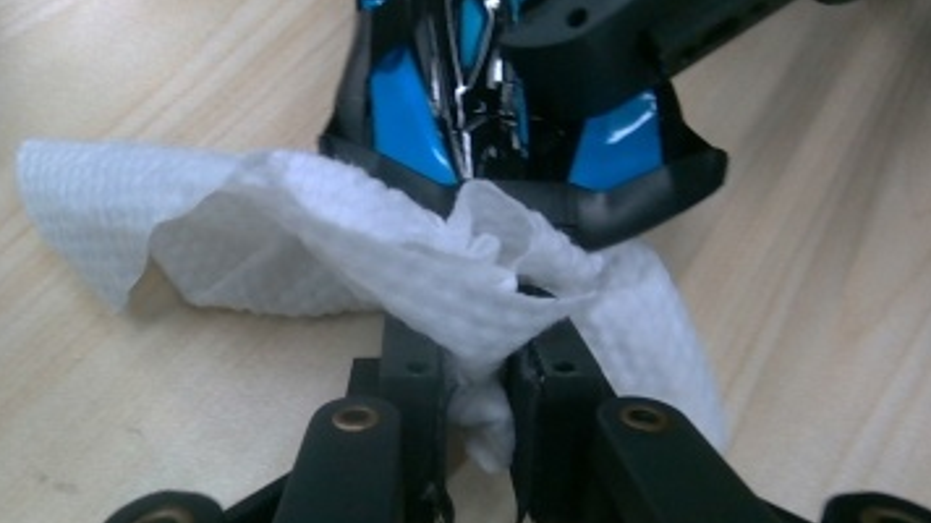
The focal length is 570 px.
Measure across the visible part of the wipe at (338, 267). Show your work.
Actual size ≈ 12.9 cm
Edge pixels: (25, 145), (722, 417)
Size in pixels = √((722 - 25)² + (417 - 145)²) = 748 px
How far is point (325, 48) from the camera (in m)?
0.143
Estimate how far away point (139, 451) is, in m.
0.105
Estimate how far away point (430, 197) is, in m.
0.083
